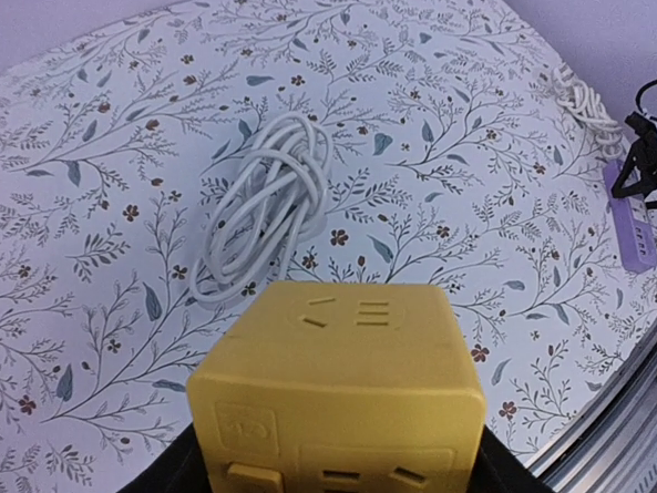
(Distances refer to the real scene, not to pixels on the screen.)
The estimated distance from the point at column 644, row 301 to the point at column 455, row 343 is 19 inches.
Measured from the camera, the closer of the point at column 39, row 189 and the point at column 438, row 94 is the point at column 39, row 189.
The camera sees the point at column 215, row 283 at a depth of 12 inches.
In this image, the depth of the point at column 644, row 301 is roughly 15 inches.
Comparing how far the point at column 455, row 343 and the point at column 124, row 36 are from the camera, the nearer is the point at column 455, row 343.
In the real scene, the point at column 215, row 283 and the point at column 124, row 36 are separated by 15 inches, point to point.
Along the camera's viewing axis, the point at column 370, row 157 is 15 inches out.
